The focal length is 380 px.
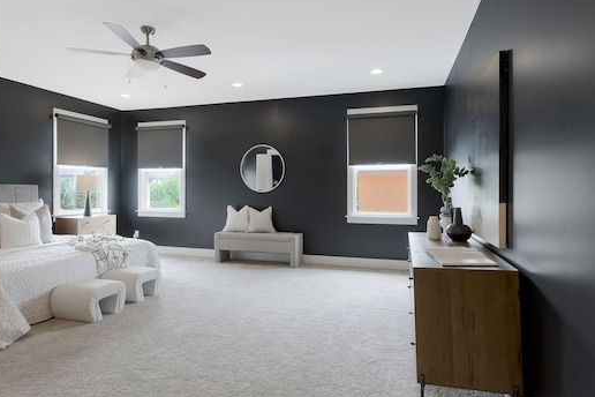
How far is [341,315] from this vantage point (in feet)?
12.3

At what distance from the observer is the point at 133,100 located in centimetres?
663

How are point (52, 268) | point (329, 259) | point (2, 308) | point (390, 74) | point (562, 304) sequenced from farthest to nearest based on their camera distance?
point (329, 259), point (390, 74), point (52, 268), point (2, 308), point (562, 304)

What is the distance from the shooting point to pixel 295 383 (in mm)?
2403

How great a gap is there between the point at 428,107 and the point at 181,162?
14.4ft

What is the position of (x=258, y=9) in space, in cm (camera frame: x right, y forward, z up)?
(-33, 329, 162)

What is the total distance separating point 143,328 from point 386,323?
2186 mm

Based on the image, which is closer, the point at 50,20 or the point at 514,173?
the point at 514,173

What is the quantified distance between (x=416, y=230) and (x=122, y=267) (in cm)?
408

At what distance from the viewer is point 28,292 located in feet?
11.0

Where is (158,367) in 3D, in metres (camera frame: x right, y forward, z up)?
(-0.96, 2.61, -1.16)

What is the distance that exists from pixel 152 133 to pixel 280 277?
3919mm

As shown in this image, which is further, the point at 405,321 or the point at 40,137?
the point at 40,137

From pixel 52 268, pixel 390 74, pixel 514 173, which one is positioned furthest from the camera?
pixel 390 74

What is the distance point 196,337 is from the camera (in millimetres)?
3149

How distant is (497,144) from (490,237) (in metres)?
0.63

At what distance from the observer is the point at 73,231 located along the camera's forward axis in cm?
574

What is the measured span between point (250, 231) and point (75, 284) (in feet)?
9.92

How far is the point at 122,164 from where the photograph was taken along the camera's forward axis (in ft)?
24.3

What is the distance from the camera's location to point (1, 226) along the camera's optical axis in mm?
4100

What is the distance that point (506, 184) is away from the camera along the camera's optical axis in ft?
7.59

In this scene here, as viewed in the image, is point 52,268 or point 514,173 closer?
point 514,173

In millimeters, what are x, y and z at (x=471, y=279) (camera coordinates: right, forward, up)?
(946, 2076, -444)
